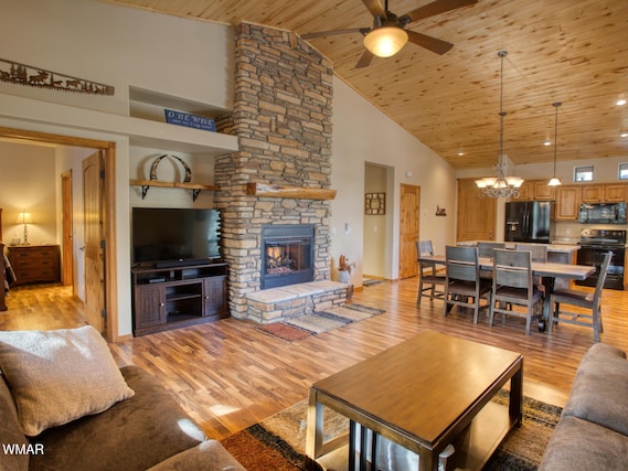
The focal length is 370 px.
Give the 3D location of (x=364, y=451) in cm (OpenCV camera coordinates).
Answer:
(25, 106, 180)

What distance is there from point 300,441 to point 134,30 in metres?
4.21

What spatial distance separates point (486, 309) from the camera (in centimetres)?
518

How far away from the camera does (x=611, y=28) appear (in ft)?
13.6

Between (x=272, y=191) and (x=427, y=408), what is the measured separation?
3.58m

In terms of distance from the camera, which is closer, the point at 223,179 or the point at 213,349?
the point at 213,349

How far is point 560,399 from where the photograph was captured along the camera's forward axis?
2.79 metres

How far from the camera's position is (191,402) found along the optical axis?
2678mm

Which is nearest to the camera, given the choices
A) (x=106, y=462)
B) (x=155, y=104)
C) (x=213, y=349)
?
(x=106, y=462)

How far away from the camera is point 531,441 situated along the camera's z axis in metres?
2.25

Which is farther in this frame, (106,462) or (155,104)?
(155,104)

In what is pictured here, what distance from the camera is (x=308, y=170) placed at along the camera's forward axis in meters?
5.52

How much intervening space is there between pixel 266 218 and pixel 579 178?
22.8 ft

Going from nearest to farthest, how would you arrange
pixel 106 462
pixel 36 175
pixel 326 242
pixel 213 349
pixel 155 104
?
pixel 106 462 < pixel 213 349 < pixel 155 104 < pixel 326 242 < pixel 36 175

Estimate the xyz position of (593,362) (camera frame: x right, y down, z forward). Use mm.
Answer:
(1693, 770, 2246)

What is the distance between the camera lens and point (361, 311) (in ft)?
17.3

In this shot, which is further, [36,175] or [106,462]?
[36,175]

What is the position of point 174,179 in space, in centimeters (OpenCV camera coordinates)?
(-186, -75, 484)

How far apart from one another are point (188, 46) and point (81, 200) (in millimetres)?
2689

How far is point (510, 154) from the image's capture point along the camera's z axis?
8130mm

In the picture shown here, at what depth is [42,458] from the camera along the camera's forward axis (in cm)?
135

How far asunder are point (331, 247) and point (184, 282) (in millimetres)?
2643

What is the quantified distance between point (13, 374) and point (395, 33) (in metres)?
2.81
